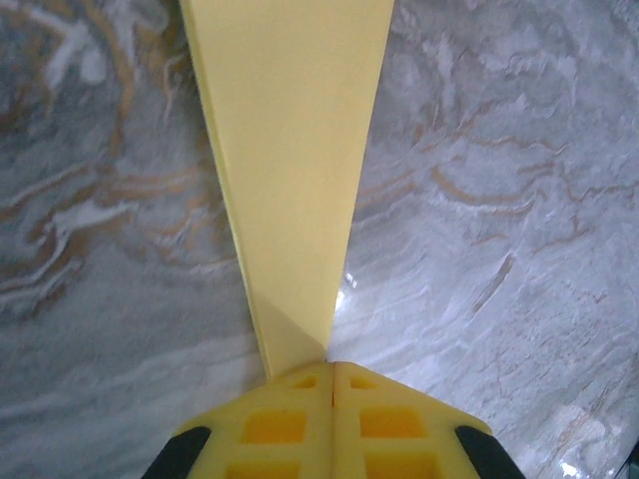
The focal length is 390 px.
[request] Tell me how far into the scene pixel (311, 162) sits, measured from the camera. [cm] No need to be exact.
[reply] 7cm.
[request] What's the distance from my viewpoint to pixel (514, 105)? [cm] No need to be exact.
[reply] 11cm.
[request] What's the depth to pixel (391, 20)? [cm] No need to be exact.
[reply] 8cm.
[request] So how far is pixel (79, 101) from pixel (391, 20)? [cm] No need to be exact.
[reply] 6cm.
